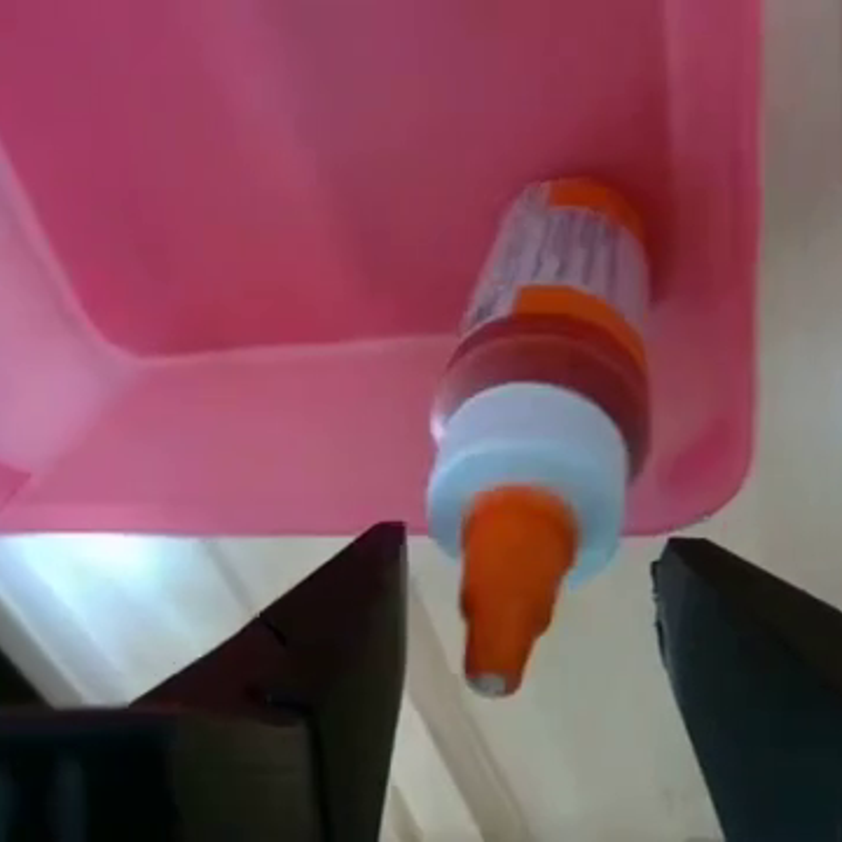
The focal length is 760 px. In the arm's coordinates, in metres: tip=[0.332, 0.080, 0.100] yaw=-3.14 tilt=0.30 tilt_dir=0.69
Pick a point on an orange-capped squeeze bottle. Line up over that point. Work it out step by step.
Orange-capped squeeze bottle: pixel (534, 401)
Where the gripper would land: (541, 560)
Offset right in the image ~ -0.003 m
Offset up in the image ~ 0.024 m
Image right, in the arm's axes = (cos(yaw), sin(yaw)) = (cos(-3.14), sin(-3.14)) = (-1.000, -0.002)
Image up, in the arm's axes = (-sin(yaw), cos(yaw)) = (0.002, -1.000)
Move = offset right * image right + offset up * image up = -0.003 * (-1.000, -0.002) + 0.024 * (0.002, -1.000) = (0.003, -0.024) m
New position = tip + move = (0.332, 0.080) + (0.003, -0.024) = (0.335, 0.056) m
Distance to move = sqrt(0.003**2 + (-0.024)**2) = 0.024 m
Lined up already (within 0.02 m)? 0.024 >= 0.02, so no
